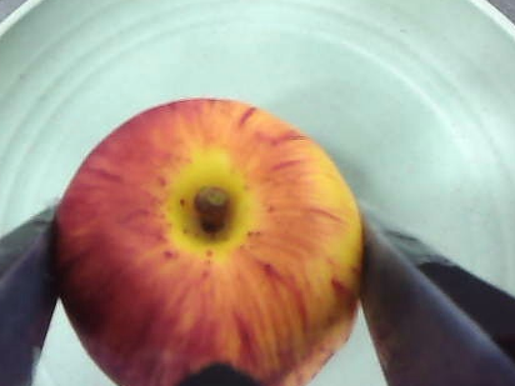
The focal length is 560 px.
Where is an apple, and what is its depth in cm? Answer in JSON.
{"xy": [209, 245], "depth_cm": 10.9}
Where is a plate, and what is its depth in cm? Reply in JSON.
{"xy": [459, 139], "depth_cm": 17.2}
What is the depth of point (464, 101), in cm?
17.2
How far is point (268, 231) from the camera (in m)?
0.109
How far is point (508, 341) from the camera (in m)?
0.078
